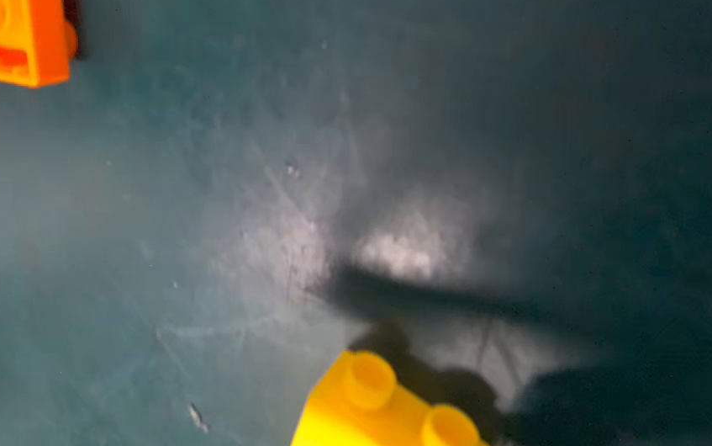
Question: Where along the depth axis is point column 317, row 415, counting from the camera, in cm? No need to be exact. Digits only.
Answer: 11

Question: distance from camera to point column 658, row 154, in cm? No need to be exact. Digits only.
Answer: 9

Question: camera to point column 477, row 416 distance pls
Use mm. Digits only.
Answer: 114

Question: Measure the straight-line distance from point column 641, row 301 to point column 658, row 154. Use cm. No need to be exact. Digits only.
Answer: 2

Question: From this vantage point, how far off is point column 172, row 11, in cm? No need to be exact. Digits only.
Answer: 11

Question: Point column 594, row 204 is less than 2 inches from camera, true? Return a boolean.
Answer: False

